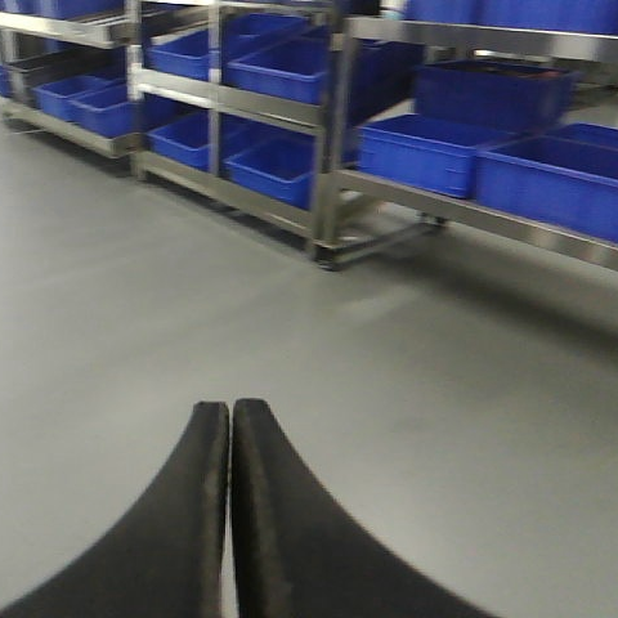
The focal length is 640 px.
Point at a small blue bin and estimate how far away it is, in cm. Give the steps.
Position in the image: (507, 97)
Edge pixels: (416, 83), (568, 105)
Span in the image = √((568 - 416)² + (105 - 83)²) = 154 px
Real span ≈ 53.1 cm
Distance = focal length · real span / span in the image = 640 · 53.1 / 154 = 220.7 cm
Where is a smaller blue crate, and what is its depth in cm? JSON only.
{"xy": [419, 151], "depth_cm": 209.1}
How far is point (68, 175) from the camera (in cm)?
355.5
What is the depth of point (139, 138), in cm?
344.8
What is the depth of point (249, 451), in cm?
9.6
